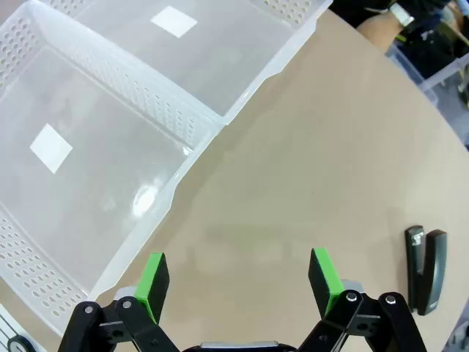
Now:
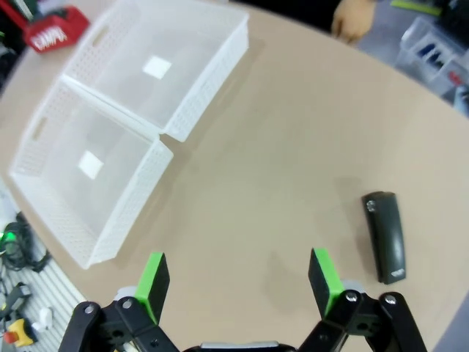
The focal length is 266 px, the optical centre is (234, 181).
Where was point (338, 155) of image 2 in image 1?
[390, 184]
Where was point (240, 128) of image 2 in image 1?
[295, 134]
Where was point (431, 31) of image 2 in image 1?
[393, 56]
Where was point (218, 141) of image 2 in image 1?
[266, 145]
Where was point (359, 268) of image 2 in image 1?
hidden
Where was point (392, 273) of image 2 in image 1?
[430, 305]
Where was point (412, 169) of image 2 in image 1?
[439, 205]
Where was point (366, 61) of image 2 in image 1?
[412, 89]
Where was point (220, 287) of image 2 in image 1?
[259, 337]
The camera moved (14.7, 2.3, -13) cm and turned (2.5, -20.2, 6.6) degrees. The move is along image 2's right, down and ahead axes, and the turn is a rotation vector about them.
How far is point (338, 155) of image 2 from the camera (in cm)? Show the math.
In image 1: (390, 184)
Lens distortion: too large to triangulate
Depth ≈ 34.2 cm
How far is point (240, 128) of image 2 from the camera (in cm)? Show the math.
In image 1: (295, 134)
Lens distortion: small
Corrected for the turn = (295, 134) rotated by (-2.5, 20.2, -6.6) degrees = (400, 126)
Shift in x = 400 - 240 = 160 px
Pixels from centre = 400 - 234 = 166 px
Depth = (focal length * move right - pixels from centre * move ahead) / shift = (266 * 14.7 - 166 * (-13)) / 160 = (3910.2 - (-2158)) / 160 = 6068.2 / 160 = 37.9 cm
